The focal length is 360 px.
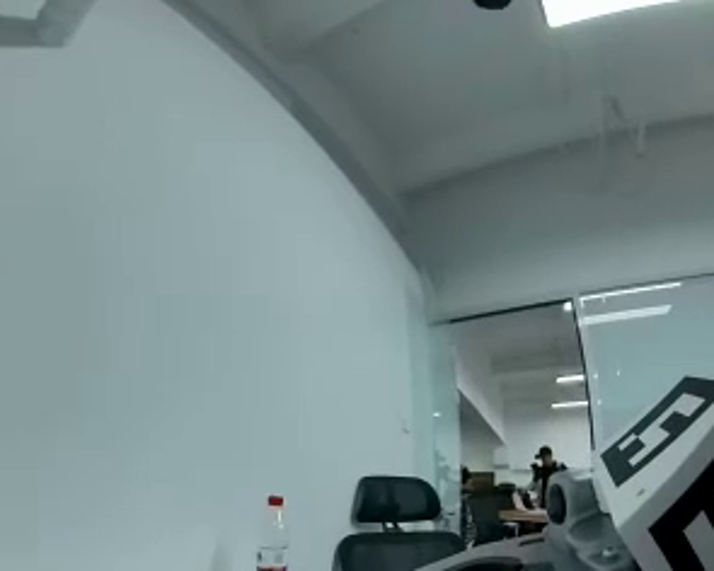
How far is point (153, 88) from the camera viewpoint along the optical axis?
82.8 cm

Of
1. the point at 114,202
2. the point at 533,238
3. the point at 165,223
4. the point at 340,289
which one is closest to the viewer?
the point at 114,202

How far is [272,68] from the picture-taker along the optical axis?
71.87 inches

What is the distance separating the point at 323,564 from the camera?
33.83 inches

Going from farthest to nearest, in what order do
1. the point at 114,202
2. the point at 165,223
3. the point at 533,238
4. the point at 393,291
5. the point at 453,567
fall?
the point at 533,238 → the point at 393,291 → the point at 165,223 → the point at 114,202 → the point at 453,567

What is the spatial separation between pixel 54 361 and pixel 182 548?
0.418m

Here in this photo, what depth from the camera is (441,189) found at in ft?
10.325

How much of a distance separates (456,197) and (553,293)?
1.023m

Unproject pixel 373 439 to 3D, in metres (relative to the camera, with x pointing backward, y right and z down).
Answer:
(-1.344, 0.087, 0.573)

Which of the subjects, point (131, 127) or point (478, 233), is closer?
point (131, 127)

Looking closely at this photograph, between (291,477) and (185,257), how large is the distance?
60.6 centimetres

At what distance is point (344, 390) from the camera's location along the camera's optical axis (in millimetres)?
1222

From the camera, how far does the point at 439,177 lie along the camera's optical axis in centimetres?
311.4

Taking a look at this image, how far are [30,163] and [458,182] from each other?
9.853 feet

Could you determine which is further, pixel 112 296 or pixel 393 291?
pixel 393 291

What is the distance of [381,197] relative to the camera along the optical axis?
2.714 metres

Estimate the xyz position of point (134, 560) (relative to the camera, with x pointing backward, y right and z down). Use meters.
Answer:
(-0.402, -0.346, 0.439)

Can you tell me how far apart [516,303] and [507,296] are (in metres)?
0.084

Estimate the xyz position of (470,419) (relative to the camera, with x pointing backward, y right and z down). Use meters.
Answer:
(-4.685, 1.544, 1.645)

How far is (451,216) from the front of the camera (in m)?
3.033

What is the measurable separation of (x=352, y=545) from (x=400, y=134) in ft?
8.596

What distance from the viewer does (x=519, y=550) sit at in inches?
6.08
